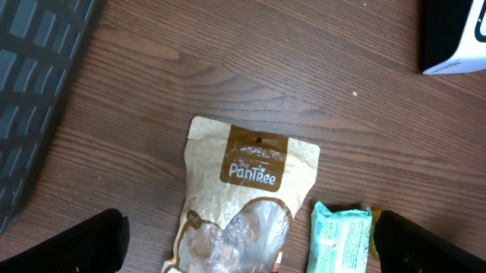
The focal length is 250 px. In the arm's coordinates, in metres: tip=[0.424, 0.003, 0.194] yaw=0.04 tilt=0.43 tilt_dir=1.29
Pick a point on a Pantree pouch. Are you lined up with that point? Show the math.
Pantree pouch: pixel (252, 167)
Where the gripper would land: (219, 160)
Gap right in the image ≈ 0.035 m
Gap up in the image ≈ -0.008 m
Image right, in the arm's axes = (cos(yaw), sin(yaw)) = (cos(0.04), sin(0.04)) = (0.999, 0.040)
Image up, in the arm's axes = (-sin(yaw), cos(yaw)) = (-0.040, 0.999)
Move = gap right × image right + gap up × image up = 0.035 × (0.999, 0.040) + (-0.008) × (-0.040, 0.999) = (0.035, -0.007) m
Target = tip + move = (0.424, 0.003) + (0.035, -0.007) = (0.459, -0.004) m
Length of the move = √(0.035² + (-0.007)²) = 0.036 m
Lined up (within 0.02 m)? 0.036 ≥ 0.02, so no
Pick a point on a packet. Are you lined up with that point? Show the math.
Packet: pixel (342, 228)
Where the gripper would land: (219, 160)
Gap right in the image ≈ 0.143 m
Gap up in the image ≈ -0.083 m
Image right, in the arm's axes = (cos(yaw), sin(yaw)) = (cos(0.04), sin(0.04)) = (0.999, 0.040)
Image up, in the arm's axes = (-sin(yaw), cos(yaw)) = (-0.040, 0.999)
Move = gap right × image right + gap up × image up = 0.143 × (0.999, 0.040) + (-0.083) × (-0.040, 0.999) = (0.146, -0.077) m
Target = tip + move = (0.424, 0.003) + (0.146, -0.077) = (0.570, -0.074) m
Length of the move = √(0.146² + (-0.077)²) = 0.165 m
Lined up (within 0.02 m)? 0.165 ≥ 0.02, so no
